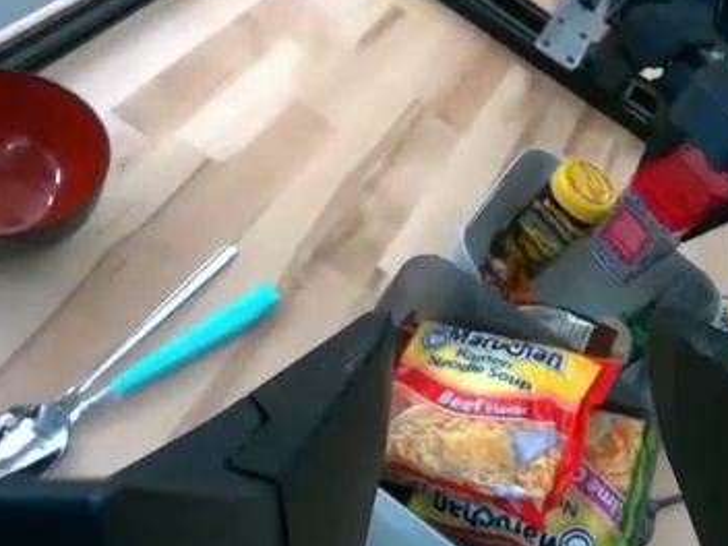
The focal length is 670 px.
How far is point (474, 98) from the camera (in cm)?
64.5
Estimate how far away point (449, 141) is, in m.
0.599
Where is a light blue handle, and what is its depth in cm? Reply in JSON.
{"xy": [243, 313], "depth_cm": 41.8}
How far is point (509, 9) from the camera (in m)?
0.733
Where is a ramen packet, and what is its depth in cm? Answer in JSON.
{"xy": [495, 396], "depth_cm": 39.1}
